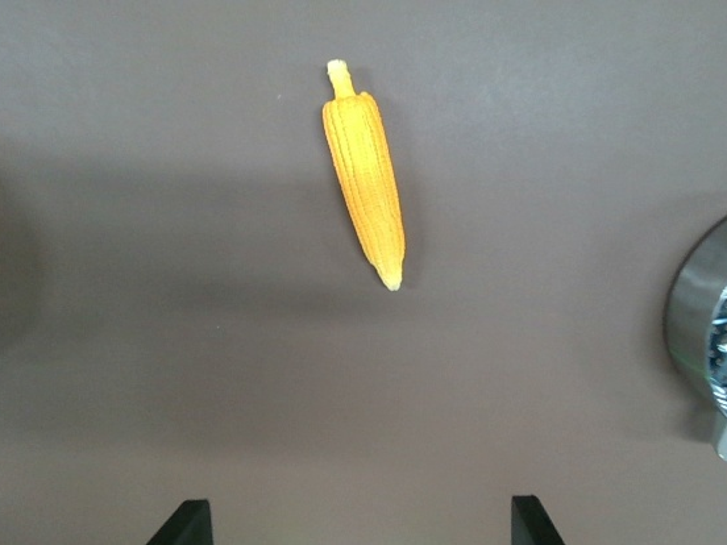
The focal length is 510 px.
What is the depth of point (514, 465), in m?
0.598
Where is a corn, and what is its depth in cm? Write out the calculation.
Pixel: (354, 130)
Edges: (337, 61), (394, 289)
Size in pixels = √((394 − 337)² + (289 − 61)²) = 235 px
Real size ≈ 21.0 cm
Distance = focal length × real size ÷ size in pixels = 510 × 21.0 ÷ 235 = 45.6 cm
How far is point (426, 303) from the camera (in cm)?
53.1
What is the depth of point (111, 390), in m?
0.581
